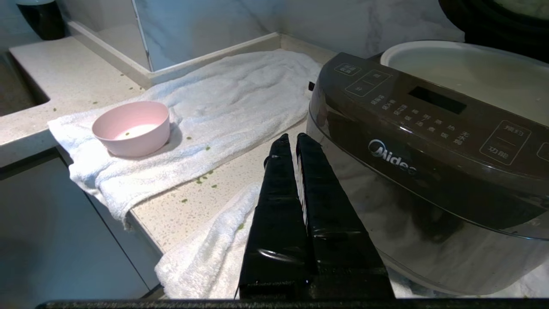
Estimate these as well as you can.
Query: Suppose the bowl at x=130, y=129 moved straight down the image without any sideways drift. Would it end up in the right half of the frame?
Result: no
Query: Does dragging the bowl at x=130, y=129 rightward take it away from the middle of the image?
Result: no
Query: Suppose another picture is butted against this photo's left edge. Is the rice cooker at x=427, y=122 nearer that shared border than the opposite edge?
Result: no
